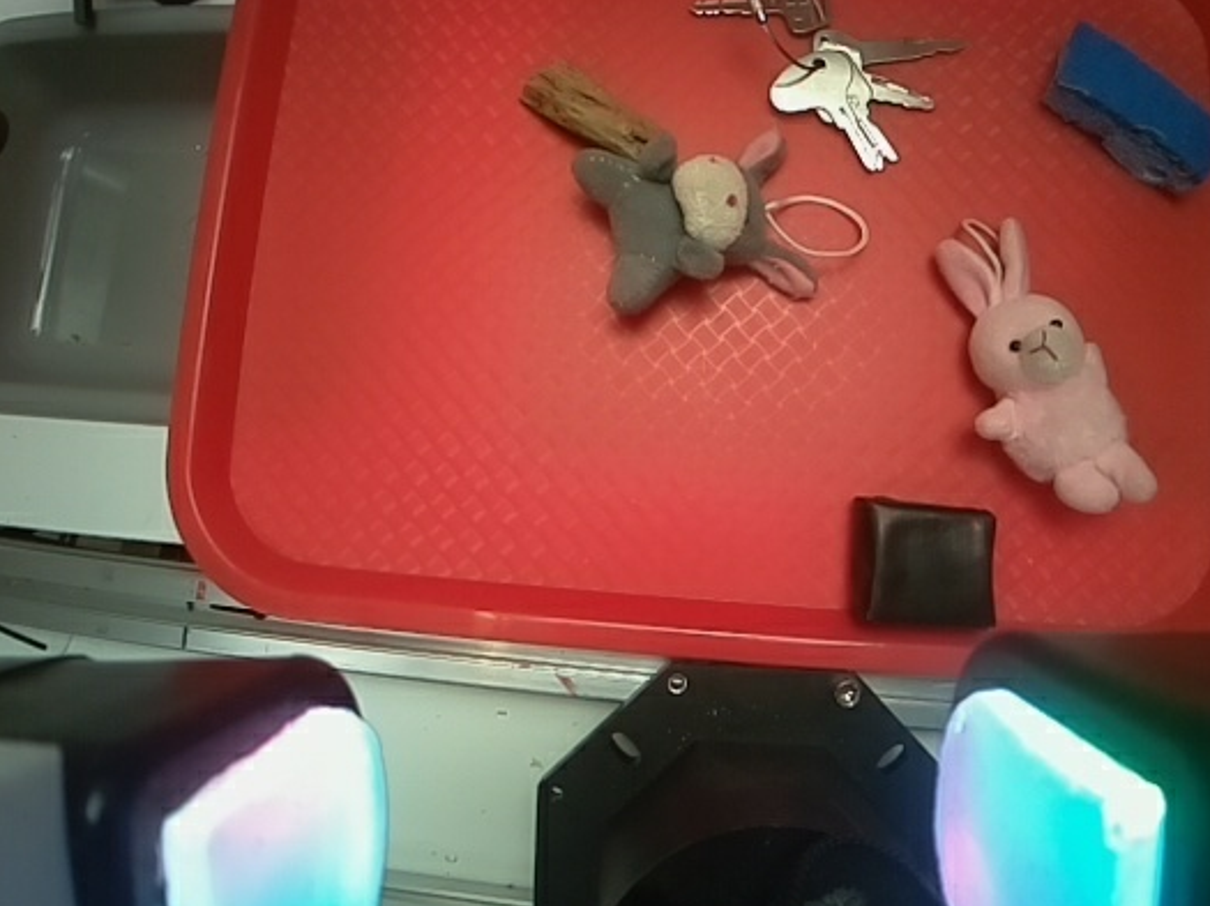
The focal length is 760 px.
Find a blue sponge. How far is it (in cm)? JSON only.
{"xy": [1128, 104], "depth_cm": 27.7}
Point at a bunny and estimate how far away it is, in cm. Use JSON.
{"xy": [1045, 367], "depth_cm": 26.2}
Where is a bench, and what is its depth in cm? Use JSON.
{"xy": [471, 720], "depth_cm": 29.3}
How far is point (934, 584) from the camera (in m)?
0.271
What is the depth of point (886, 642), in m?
0.273
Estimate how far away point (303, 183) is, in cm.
30.6
